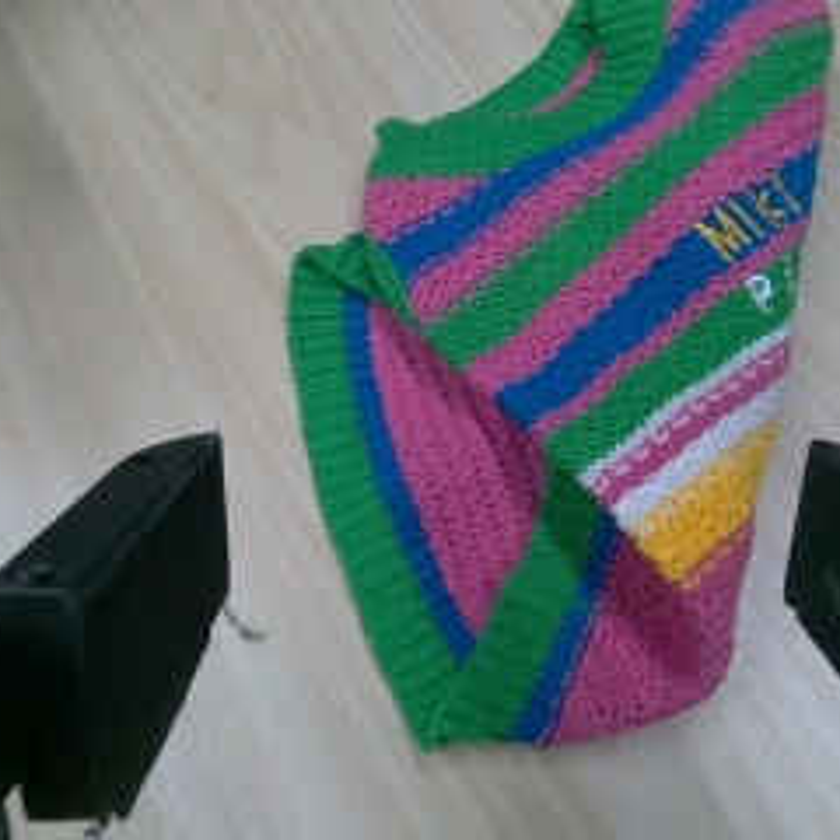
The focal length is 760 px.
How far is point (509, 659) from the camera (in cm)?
18.3
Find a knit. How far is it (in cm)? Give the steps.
Pixel: (540, 327)
Endpoints: (288, 325), (777, 397)
Span in pixels = sqrt((777 - 288)^2 + (397 - 325)^2) = 494 px
Actual span: about 13.6 cm
Distance from the camera = focal length * actual span / span in pixels = 760 * 13.6 / 494 = 20.9 cm
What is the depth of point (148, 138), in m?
0.27
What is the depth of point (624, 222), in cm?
21.0
